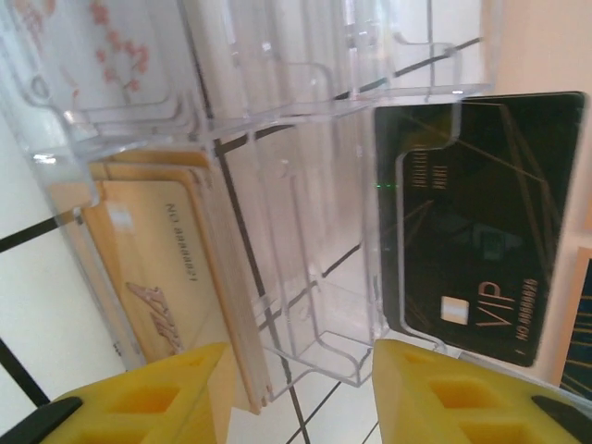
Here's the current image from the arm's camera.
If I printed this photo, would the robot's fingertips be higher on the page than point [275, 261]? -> no
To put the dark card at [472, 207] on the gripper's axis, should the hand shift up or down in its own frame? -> up
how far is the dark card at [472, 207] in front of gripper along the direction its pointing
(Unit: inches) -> 1.4
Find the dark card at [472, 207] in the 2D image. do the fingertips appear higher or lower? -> lower
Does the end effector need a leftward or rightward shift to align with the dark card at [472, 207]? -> right
